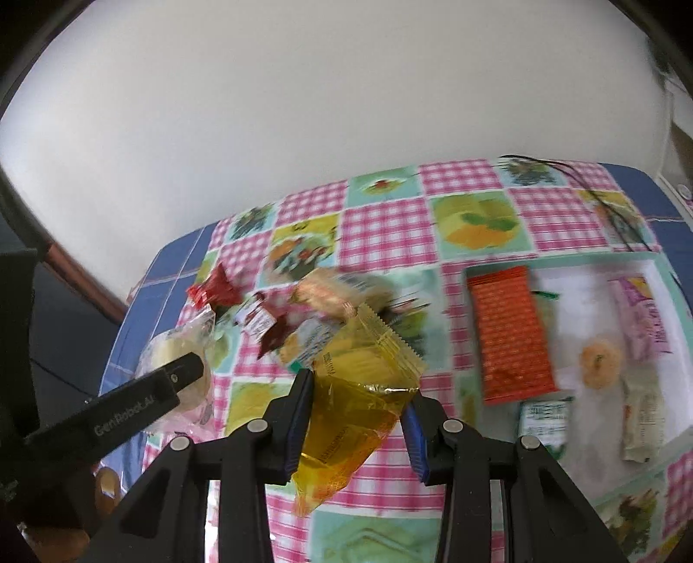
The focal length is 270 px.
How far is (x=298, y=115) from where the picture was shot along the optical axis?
1.135 ft

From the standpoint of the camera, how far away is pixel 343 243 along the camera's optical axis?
1.123 feet

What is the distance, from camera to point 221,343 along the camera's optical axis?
32.4 cm

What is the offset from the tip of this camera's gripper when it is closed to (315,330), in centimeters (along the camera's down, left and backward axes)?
(-1.2, 3.7, -12.8)

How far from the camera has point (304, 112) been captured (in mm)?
342

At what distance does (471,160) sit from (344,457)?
17.51 inches

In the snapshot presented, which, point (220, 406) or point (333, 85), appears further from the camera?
point (333, 85)

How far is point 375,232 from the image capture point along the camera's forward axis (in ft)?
1.093

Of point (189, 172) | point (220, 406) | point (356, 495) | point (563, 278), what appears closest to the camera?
point (356, 495)

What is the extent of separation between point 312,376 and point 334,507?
0.160 metres

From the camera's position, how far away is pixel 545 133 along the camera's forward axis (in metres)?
0.292

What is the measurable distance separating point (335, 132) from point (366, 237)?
201 mm

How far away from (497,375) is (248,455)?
7.14 inches

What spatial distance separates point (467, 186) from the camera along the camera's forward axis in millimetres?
329

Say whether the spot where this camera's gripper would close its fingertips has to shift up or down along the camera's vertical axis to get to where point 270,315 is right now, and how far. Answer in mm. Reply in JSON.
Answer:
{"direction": "up", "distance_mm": 25}

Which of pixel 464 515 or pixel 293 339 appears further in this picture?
pixel 293 339

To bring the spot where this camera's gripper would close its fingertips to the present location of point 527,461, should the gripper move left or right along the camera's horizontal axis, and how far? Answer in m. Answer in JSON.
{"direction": "right", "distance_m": 0.050}

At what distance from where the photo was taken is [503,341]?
0.609 feet

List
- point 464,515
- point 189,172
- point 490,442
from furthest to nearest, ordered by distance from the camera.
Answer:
point 189,172
point 490,442
point 464,515

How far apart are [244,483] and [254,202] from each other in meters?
0.530

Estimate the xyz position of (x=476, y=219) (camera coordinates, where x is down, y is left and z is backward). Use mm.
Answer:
(-107, -155, -293)

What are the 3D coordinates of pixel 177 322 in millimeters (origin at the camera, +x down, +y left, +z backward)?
(29, 296, -385)

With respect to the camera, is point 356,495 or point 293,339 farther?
point 293,339

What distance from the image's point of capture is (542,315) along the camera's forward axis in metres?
0.191

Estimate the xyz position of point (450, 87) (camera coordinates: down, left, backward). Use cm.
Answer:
(-32.8, -14.8, -28.0)

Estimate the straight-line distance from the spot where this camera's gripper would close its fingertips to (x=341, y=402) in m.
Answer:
0.028

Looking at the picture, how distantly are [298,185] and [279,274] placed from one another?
0.204m
